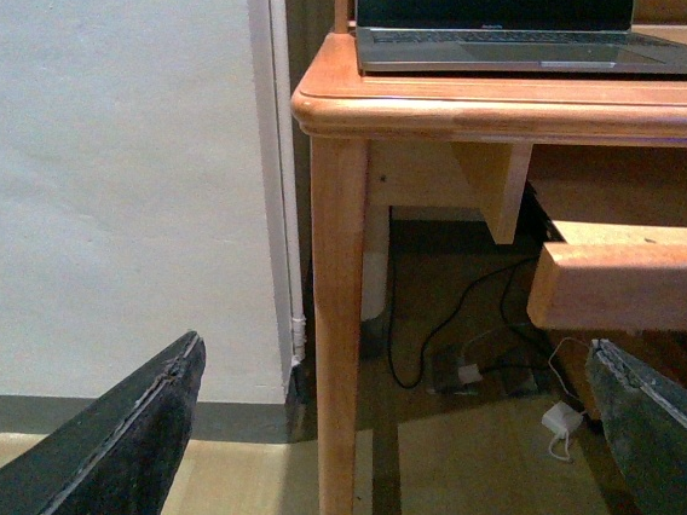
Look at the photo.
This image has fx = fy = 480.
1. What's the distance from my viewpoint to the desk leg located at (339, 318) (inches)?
approx. 16.0 inches
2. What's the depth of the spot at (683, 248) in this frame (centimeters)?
approx. 26.5 centimeters
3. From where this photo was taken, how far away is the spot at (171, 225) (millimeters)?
approx. 694 millimeters
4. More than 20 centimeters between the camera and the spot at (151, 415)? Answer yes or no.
no
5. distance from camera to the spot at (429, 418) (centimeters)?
approx. 101.2 centimeters
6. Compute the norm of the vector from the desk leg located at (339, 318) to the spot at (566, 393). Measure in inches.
approx. 33.1 inches
